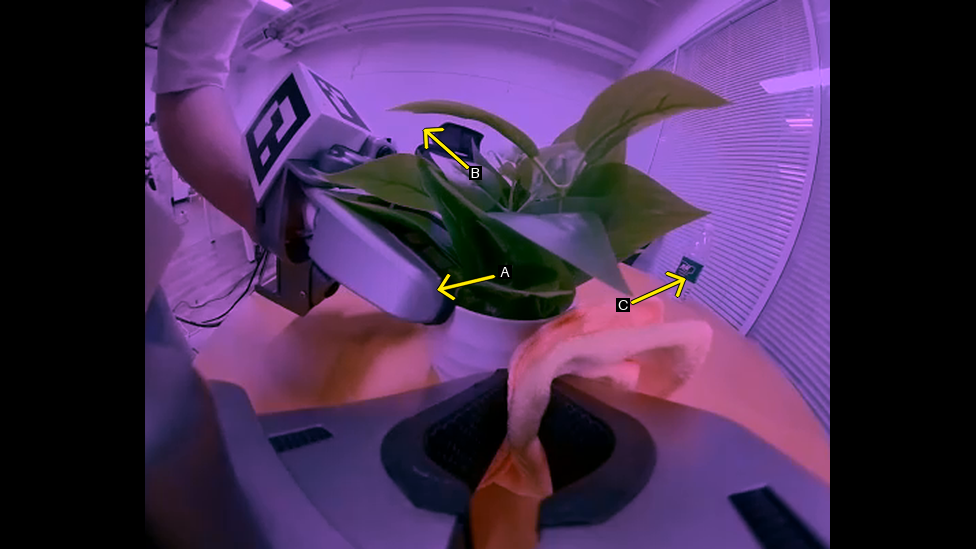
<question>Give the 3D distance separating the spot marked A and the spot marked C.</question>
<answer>Just about 629 millimetres.</answer>
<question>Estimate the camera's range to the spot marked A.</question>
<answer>Its depth is about 92 millimetres.</answer>
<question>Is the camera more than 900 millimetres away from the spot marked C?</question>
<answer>No.</answer>
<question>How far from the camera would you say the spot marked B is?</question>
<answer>The camera is 2462 millimetres from the spot marked B.</answer>
